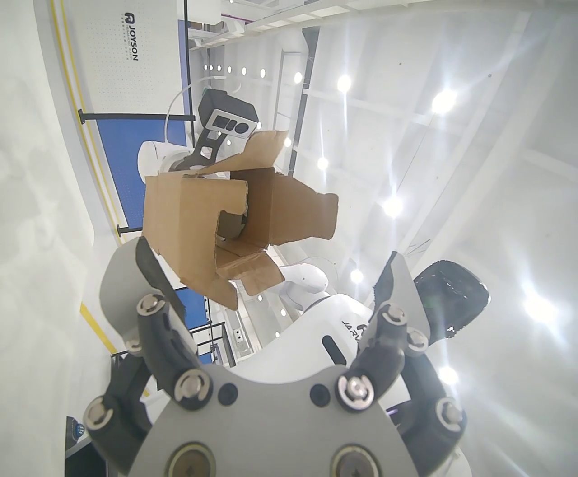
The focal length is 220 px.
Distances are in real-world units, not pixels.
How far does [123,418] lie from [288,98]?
6.638 metres

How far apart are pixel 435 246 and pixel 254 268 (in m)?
4.406

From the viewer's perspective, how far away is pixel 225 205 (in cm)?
15.2

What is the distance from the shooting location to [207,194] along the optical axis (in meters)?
0.149

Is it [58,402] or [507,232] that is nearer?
[58,402]

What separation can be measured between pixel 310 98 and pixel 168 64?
3861 millimetres

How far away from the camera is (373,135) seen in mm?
4161

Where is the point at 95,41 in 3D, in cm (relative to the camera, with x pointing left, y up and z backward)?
(169.8, 189.3, -180.6)

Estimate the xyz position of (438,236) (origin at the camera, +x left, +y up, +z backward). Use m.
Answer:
(-2.758, 0.099, -3.581)

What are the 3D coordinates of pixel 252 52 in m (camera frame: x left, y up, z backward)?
(0.671, 5.435, -5.933)

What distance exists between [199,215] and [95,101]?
3039 mm

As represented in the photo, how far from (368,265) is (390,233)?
0.929m

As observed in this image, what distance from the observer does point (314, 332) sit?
1.560 feet

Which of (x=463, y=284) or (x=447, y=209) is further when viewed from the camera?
(x=447, y=209)

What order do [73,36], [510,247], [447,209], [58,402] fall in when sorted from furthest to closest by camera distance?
[447,209] > [510,247] > [73,36] > [58,402]

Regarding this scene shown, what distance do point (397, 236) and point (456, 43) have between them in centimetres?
317.3

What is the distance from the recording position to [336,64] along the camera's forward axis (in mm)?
4349

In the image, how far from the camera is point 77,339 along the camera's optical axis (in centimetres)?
146.5

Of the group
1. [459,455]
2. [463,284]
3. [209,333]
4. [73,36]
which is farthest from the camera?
[209,333]

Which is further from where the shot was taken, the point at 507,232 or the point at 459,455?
the point at 507,232

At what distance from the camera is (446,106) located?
3.198 m

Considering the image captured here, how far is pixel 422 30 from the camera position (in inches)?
121.95

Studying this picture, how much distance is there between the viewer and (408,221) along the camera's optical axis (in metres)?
4.073
